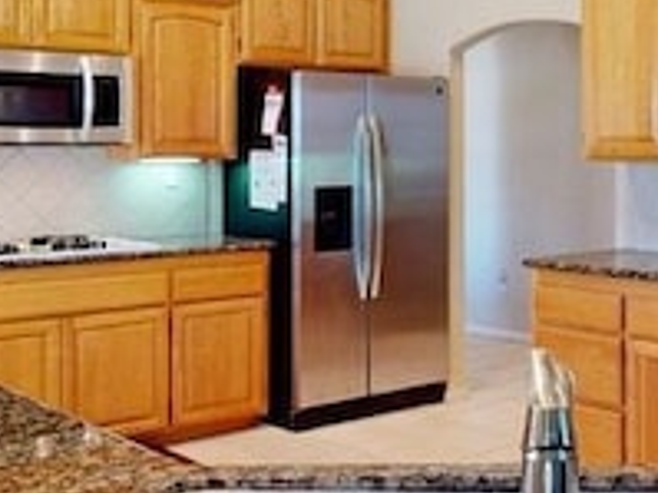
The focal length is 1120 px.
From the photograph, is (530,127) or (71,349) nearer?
(71,349)

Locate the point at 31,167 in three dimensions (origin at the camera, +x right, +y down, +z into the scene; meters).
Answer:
(-1.31, -0.38, 5.43)

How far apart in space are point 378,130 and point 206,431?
5.20 ft

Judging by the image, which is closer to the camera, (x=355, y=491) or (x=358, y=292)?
(x=355, y=491)

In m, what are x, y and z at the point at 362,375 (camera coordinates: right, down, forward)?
(0.18, 0.62, 5.55)

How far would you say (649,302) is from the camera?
3.98 meters

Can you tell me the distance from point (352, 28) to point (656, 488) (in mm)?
4598

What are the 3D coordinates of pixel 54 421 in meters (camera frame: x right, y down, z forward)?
(-0.41, 0.27, 1.89)

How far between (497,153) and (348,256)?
2932mm

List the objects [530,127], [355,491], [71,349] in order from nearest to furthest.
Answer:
[355,491] → [71,349] → [530,127]

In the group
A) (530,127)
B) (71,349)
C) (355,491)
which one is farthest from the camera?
(530,127)

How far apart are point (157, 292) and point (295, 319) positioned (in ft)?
2.11

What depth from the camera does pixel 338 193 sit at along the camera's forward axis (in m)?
5.39

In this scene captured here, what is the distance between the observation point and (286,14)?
5579 mm

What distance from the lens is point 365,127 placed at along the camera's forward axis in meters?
5.41

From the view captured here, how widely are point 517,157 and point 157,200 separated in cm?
311

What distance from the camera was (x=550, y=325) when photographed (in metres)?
4.43

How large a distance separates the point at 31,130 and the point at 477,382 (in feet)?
8.98

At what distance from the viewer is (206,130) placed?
5.47 metres

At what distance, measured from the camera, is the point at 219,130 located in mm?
5505

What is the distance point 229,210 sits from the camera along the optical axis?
5769mm

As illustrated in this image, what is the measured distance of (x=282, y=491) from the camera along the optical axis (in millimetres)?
1531
